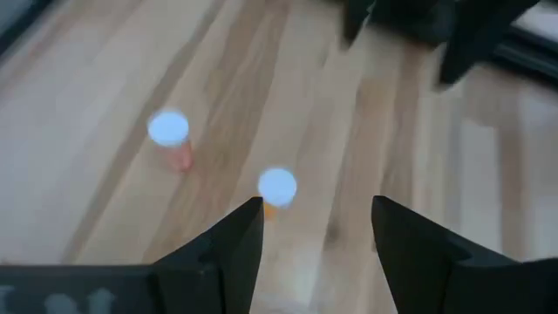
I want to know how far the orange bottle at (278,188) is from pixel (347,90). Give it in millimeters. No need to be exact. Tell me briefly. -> Close to 173 mm.
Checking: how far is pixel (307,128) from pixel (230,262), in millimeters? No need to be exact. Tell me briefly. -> About 222 mm apart.
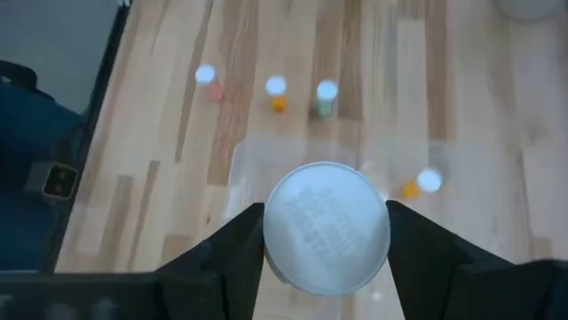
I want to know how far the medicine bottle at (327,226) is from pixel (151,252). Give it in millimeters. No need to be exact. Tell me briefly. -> Close to 364 mm.
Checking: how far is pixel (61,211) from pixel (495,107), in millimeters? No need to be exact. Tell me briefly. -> About 639 mm apart.
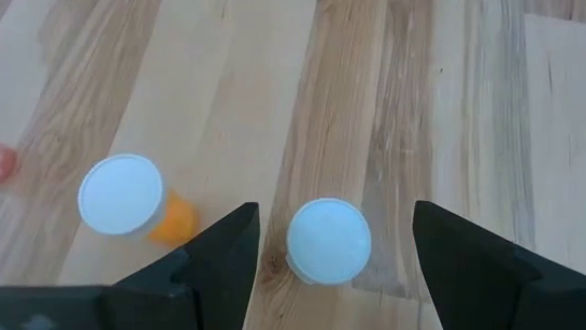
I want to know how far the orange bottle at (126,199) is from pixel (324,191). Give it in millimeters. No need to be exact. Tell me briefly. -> Close to 95 mm.
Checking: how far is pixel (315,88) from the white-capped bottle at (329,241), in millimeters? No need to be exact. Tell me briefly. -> About 109 mm apart.
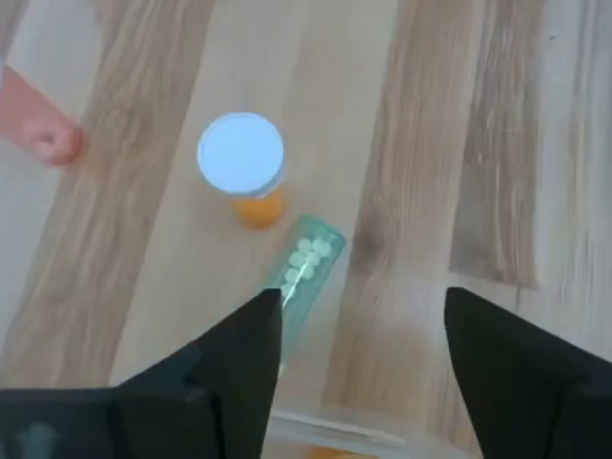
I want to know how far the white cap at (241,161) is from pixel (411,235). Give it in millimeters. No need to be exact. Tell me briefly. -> Close to 92 mm.
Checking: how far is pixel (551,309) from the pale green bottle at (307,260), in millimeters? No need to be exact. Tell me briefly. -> About 109 mm apart.
